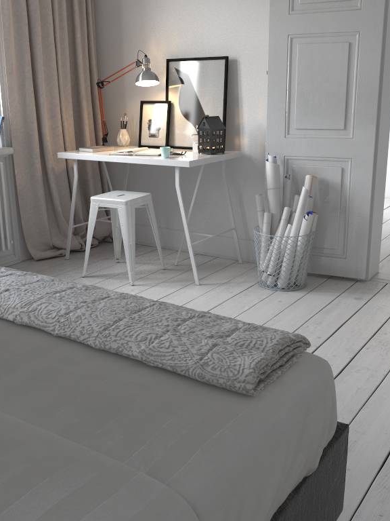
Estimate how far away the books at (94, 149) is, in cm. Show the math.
Endpoints: (78, 150), (115, 147)
Real span ~ 26.0 cm
Span in pixels = sqrt((115 - 78)**2 + (150 - 147)**2) = 37 px
Focal length ~ 600 px
Distance from the camera = focal length * real span / span in pixels = 600 * 26.0 / 37 = 421.6 cm
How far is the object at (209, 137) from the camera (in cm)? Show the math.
Endpoints: (211, 116), (211, 154)
Real span ~ 24.7 cm
Span in pixels = 154 - 116 = 38 px
Distance from the camera = focal length * real span / span in pixels = 600 * 24.7 / 38 = 390.0 cm
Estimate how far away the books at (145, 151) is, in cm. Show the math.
Endpoints: (111, 152), (173, 153)
Real span ~ 41.5 cm
Span in pixels = sqrt((173 - 111)**2 + (153 - 152)**2) = 62 px
Distance from the camera = focal length * real span / span in pixels = 600 * 41.5 / 62 = 401.6 cm
